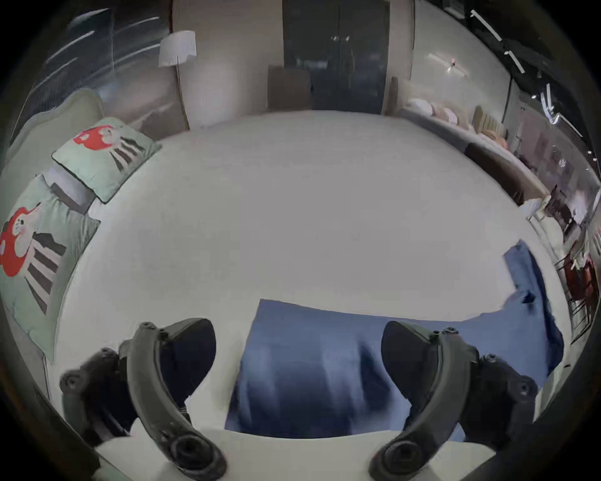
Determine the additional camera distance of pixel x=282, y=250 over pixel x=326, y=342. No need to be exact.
3 inches

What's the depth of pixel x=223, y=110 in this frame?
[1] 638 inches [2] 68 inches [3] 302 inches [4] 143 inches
2

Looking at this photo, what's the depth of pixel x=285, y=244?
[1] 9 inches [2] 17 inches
1

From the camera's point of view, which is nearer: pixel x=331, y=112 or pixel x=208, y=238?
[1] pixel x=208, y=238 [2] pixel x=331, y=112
1

